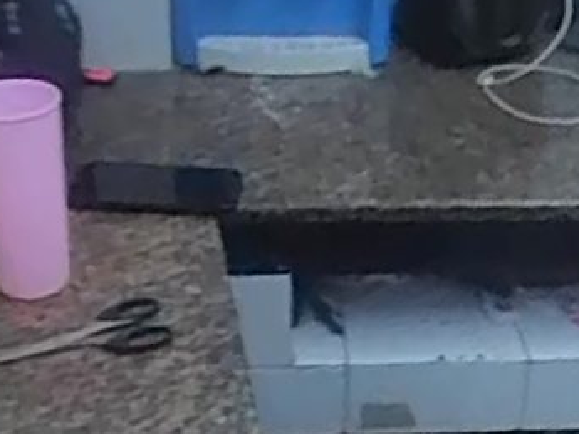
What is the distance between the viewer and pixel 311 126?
1.22m

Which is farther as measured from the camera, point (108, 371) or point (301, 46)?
point (301, 46)

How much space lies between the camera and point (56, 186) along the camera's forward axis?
0.94 m

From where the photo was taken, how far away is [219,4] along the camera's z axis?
1.29 meters

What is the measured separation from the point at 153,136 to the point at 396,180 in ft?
0.90

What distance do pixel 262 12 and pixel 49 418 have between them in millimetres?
649

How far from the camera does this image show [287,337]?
1182 millimetres

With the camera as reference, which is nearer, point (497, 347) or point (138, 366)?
point (138, 366)

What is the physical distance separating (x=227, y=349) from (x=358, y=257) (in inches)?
11.02

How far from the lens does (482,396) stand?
1.23 meters

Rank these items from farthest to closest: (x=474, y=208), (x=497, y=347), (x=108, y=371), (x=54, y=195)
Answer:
(x=497, y=347)
(x=474, y=208)
(x=54, y=195)
(x=108, y=371)

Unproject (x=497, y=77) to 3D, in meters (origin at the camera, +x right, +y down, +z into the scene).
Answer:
(0.251, -0.168, 1.304)

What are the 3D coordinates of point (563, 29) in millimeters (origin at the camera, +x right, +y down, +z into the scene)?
(344, -237, 1354)

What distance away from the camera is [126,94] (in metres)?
1.27

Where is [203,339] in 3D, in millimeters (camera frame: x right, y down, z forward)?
(-68, 98, 887)

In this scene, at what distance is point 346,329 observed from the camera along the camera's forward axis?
1223 mm

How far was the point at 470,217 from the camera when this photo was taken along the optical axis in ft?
3.58

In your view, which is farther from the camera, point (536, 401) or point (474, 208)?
point (536, 401)

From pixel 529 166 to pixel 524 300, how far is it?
0.578 ft

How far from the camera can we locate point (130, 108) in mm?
1247

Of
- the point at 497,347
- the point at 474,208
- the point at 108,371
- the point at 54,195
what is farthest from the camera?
the point at 497,347

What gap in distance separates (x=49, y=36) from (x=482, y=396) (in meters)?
0.61
